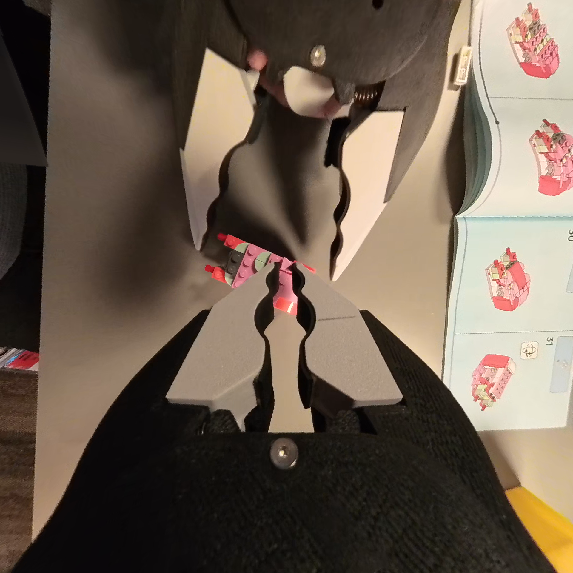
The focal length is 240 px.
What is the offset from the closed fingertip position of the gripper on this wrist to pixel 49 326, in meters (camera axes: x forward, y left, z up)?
(0.042, 0.192, -0.046)

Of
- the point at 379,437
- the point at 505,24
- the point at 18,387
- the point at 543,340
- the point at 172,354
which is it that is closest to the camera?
the point at 379,437

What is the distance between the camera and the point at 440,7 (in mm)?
83

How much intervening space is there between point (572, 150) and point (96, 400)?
41.2 cm

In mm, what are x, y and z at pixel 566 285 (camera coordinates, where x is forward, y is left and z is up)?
(211, -246, 1)

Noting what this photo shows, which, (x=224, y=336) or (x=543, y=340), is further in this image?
(x=543, y=340)

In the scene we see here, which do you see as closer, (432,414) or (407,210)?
(432,414)

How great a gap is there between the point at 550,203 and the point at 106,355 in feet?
1.220

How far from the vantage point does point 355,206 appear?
130mm

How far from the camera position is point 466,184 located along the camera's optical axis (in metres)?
0.187

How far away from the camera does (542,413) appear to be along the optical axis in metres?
0.228

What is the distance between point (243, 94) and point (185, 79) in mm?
24

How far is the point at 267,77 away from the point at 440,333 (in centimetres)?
22.5

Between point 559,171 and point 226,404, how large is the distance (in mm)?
259

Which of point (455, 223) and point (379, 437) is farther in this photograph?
point (455, 223)

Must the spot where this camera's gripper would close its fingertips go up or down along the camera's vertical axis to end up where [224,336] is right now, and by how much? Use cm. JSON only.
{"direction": "down", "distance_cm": 3.1}

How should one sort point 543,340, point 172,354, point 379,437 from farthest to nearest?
1. point 543,340
2. point 172,354
3. point 379,437

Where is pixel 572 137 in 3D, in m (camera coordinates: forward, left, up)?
(0.169, -0.202, 0.105)

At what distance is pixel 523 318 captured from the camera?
21.4 centimetres

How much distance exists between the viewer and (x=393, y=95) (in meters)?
0.100

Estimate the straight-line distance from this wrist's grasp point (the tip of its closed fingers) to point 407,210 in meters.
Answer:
0.120

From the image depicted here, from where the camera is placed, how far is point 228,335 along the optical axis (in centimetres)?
8.5

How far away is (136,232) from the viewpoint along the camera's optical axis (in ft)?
0.622

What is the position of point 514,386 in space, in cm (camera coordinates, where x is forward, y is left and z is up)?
(22.3, -21.2, -9.3)

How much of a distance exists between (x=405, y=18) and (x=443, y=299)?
0.190 meters

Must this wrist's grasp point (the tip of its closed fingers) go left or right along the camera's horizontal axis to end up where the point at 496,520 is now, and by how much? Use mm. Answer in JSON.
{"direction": "right", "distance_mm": 39}

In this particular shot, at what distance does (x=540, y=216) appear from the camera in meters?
0.201
